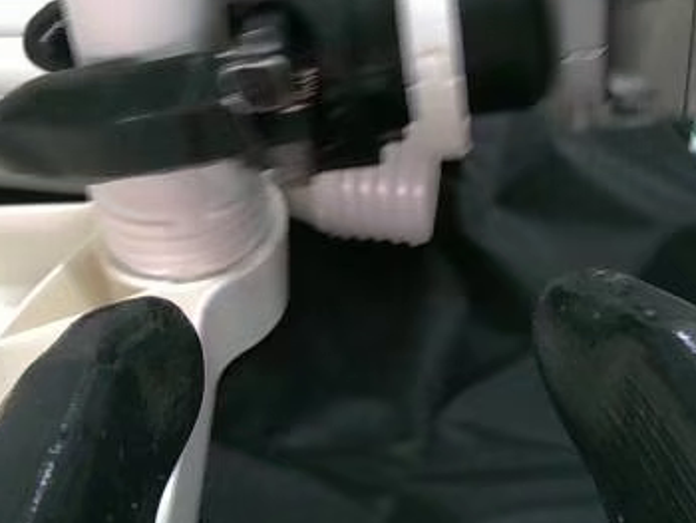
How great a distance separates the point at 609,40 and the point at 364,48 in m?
0.05

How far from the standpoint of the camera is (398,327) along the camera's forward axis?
0.23 metres

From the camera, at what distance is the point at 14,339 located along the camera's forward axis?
0.19 meters

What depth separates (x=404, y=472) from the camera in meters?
0.20

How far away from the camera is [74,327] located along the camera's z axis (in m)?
0.09

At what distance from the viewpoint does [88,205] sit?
0.717 ft

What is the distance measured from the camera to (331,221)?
0.24 meters

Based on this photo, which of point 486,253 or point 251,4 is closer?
point 251,4

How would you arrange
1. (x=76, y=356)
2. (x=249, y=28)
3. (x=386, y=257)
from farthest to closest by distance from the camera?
(x=386, y=257) → (x=249, y=28) → (x=76, y=356)

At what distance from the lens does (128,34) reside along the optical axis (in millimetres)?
176

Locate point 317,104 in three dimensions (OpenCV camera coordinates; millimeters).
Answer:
(-7, -34, 175)

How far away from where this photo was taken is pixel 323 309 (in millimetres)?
237

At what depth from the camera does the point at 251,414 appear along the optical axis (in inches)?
8.35

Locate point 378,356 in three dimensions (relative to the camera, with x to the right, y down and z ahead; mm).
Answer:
(8, 26, 225)

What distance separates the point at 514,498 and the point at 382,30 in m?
0.11

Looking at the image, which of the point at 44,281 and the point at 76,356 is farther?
the point at 44,281

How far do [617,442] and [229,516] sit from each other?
129 millimetres

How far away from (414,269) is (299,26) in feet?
0.33

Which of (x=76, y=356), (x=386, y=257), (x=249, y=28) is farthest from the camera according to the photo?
(x=386, y=257)

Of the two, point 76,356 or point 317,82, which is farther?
point 317,82

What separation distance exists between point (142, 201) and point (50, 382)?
0.12m

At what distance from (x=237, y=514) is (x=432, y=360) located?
0.07 metres

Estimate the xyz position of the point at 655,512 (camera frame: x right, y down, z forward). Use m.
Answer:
(0.028, 0.022, 0.076)
